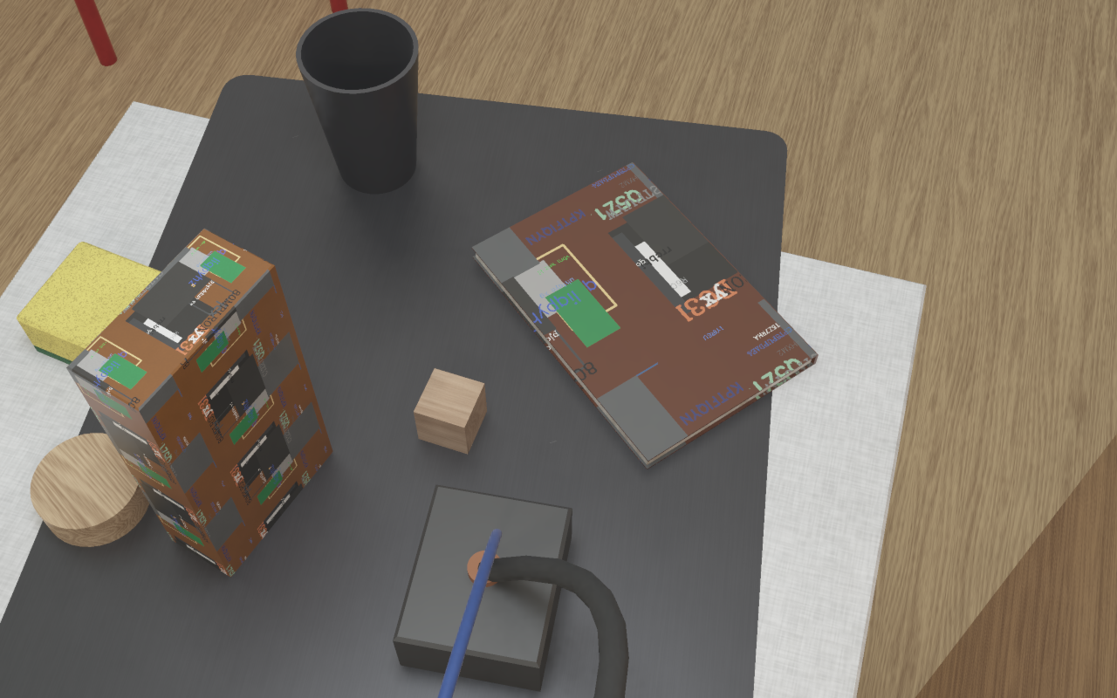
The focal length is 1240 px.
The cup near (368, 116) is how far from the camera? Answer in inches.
~29.0 inches
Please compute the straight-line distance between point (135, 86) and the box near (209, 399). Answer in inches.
~61.0 inches
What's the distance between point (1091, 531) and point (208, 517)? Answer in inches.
~23.5 inches
